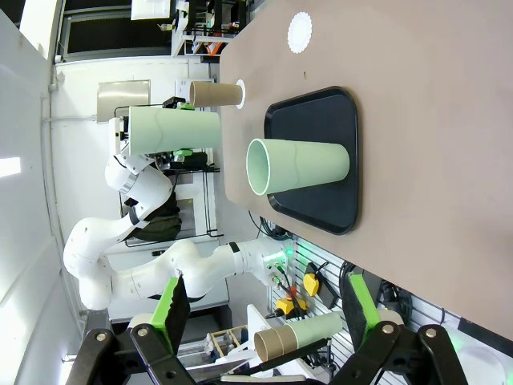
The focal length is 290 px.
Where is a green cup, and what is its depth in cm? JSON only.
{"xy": [280, 164], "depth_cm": 41.0}
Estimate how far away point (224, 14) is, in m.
2.65
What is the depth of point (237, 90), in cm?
86.9
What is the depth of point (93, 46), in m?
3.45
